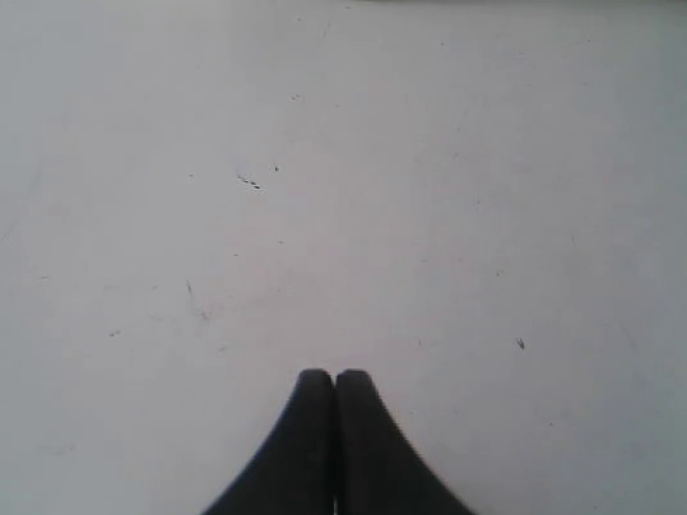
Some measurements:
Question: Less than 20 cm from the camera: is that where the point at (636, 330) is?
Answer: no

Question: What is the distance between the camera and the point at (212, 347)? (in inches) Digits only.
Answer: 9.8

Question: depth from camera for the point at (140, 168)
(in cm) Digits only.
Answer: 31.7

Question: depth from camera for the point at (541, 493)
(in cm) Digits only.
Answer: 21.7

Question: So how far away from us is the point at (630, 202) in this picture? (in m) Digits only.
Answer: 0.315

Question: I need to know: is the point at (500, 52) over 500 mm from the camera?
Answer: no

